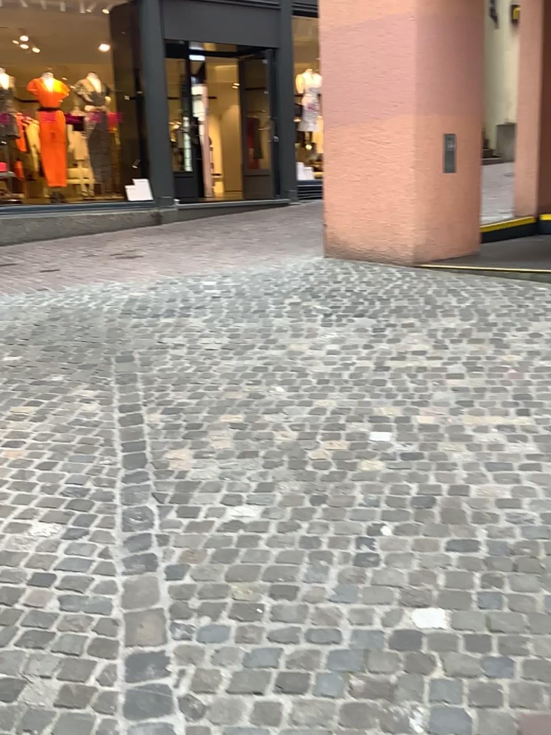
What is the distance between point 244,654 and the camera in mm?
2389

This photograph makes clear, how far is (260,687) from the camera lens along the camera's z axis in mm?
2250

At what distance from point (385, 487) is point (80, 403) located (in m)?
1.74

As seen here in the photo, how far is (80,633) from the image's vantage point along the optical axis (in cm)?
251

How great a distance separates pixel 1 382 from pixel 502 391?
8.36 feet

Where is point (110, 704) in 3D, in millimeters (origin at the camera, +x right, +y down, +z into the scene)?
(-414, 844, 2219)

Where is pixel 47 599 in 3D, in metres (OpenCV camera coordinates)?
(-0.68, 0.70, 2.67)

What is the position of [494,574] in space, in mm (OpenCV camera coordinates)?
(665, 631, 2665)

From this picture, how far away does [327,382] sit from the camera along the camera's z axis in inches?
176

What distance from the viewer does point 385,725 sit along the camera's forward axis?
2.07 m

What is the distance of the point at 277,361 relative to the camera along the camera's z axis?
4.84 m

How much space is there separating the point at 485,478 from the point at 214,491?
1.03 m

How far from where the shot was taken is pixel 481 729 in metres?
2.03

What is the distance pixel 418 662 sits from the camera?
228cm

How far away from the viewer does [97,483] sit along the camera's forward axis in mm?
3482
